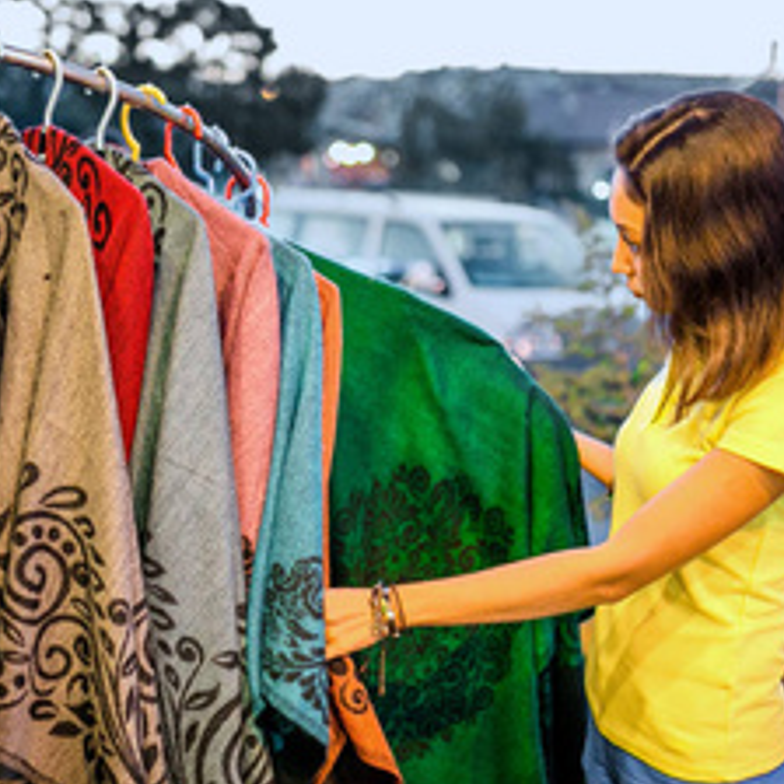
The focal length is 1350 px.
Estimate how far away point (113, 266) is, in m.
1.390
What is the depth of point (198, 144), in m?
1.953
